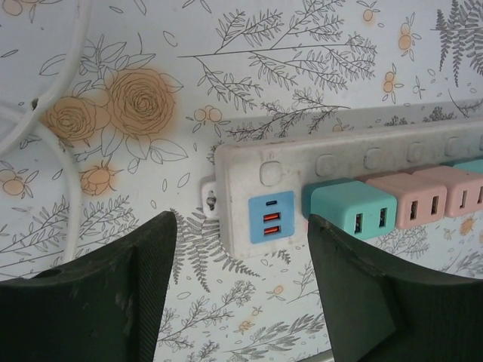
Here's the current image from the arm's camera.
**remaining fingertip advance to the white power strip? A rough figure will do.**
48 mm

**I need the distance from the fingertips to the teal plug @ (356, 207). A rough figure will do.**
68 mm

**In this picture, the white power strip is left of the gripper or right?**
right

